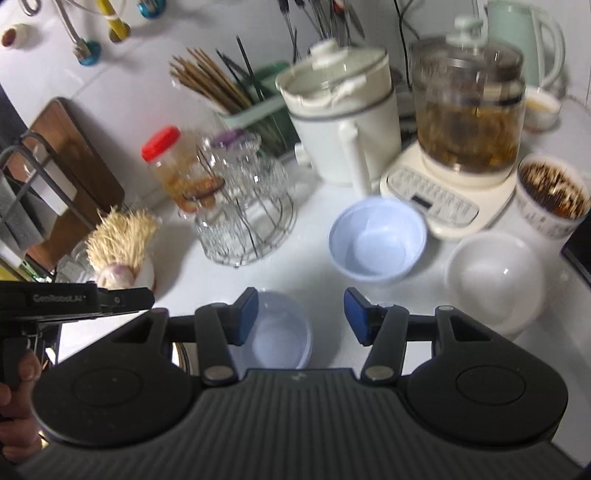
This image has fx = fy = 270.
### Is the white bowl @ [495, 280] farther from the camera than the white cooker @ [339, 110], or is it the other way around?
the white cooker

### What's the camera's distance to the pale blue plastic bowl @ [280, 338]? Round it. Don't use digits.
thirty-one centimetres

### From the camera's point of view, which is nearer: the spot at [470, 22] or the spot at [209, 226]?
the spot at [470, 22]

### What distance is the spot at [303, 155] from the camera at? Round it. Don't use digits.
forty-six centimetres

